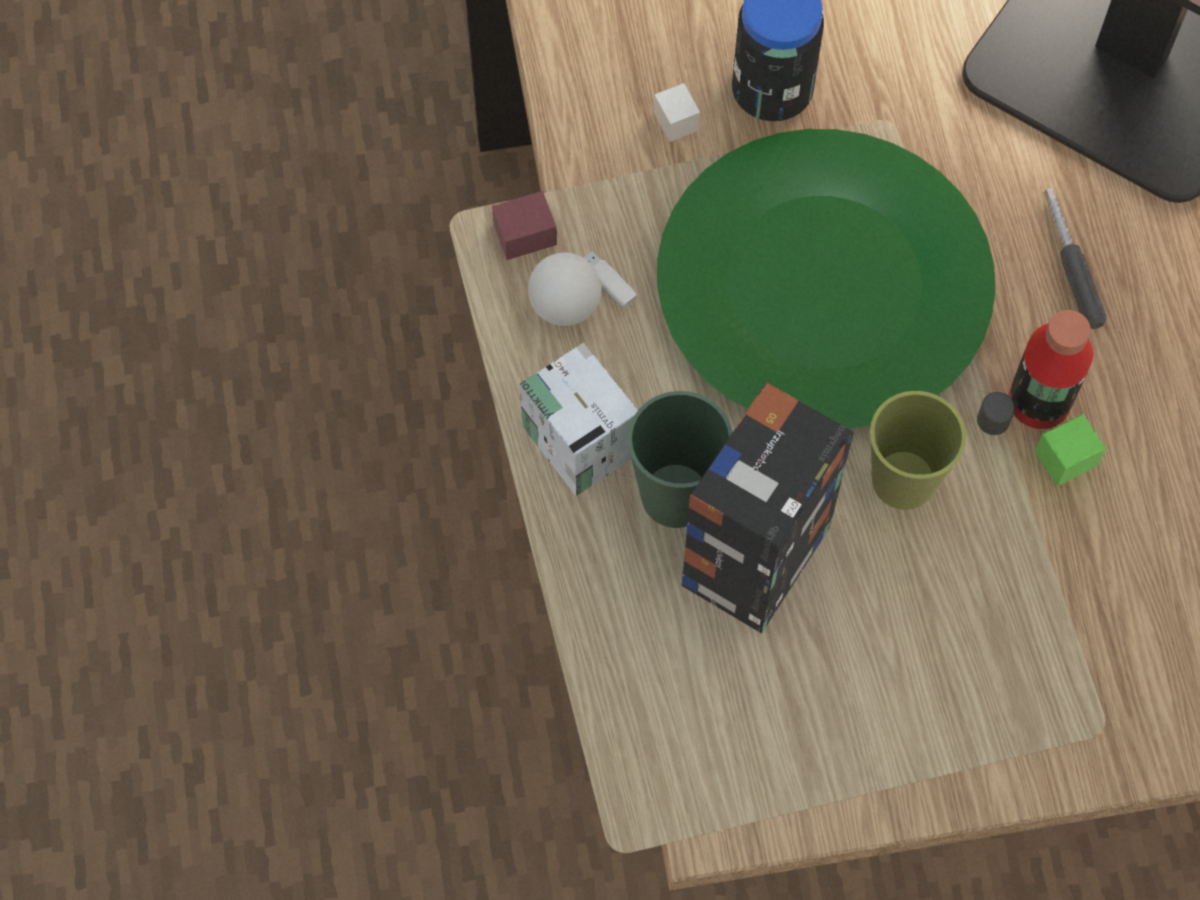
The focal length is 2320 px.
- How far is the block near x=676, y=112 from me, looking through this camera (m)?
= 1.86
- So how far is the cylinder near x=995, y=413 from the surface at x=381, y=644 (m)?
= 1.01
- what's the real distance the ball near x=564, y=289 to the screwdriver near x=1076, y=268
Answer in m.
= 0.40
